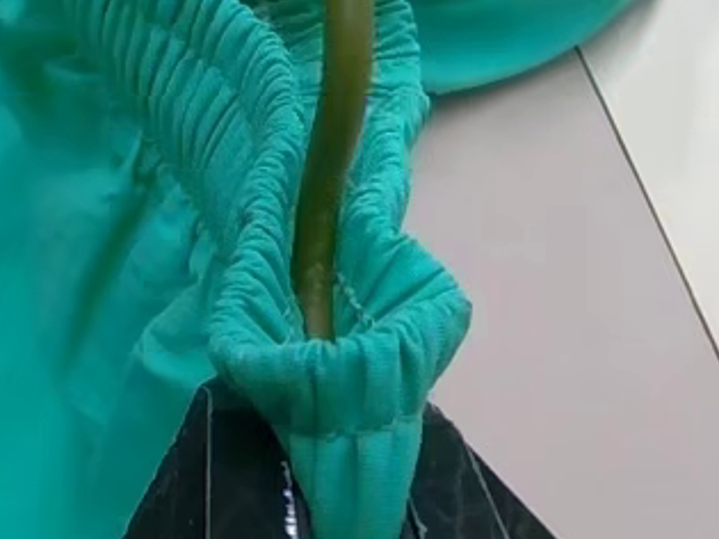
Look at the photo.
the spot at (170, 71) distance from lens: 119 mm
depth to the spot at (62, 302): 211 mm
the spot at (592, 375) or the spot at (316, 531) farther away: The spot at (592, 375)
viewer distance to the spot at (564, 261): 303 mm
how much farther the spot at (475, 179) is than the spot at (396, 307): 229 mm
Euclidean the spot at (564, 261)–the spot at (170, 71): 206 mm
